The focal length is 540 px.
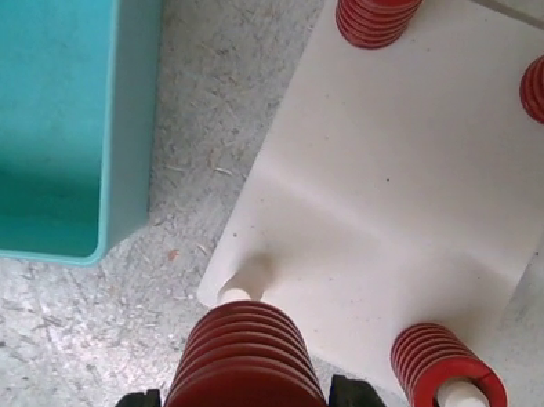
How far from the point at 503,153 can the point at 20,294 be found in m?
0.229

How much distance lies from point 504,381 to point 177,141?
0.594 ft

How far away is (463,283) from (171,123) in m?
0.146

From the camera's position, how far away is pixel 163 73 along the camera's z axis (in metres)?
0.244

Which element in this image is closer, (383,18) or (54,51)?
(383,18)

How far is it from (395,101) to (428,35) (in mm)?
32

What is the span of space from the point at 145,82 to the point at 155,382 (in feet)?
0.450

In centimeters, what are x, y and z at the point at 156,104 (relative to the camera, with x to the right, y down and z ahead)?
(-5.3, -4.5, 24.4)

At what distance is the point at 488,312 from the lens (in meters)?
0.232

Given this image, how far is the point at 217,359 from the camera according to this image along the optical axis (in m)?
0.091

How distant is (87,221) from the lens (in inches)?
9.65

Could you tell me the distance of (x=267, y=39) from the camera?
243 mm

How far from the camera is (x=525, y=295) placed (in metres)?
0.240

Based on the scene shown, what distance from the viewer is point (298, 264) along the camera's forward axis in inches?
9.35

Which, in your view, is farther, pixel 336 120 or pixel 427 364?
pixel 336 120

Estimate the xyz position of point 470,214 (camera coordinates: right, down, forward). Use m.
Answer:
(0.085, 0.005, 0.237)

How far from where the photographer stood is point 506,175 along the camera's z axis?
23.7 cm

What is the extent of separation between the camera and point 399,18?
196mm

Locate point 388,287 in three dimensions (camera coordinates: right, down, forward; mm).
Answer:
(50, 37, 235)

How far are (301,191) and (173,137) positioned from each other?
0.208 ft
